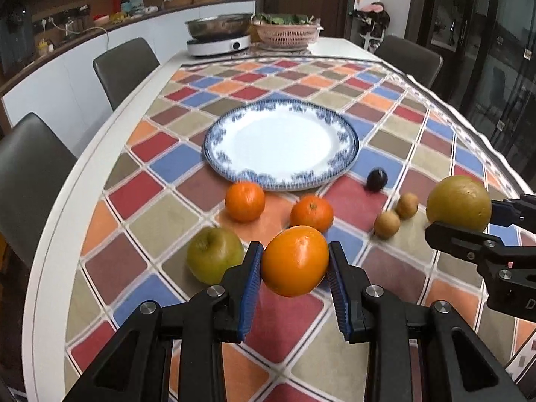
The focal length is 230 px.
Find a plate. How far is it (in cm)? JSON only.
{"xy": [287, 144], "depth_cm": 31.8}
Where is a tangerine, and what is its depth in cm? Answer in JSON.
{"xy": [296, 257], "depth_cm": 9.9}
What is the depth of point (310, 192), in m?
0.261
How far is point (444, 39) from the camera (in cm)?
183.5
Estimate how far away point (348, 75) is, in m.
0.570
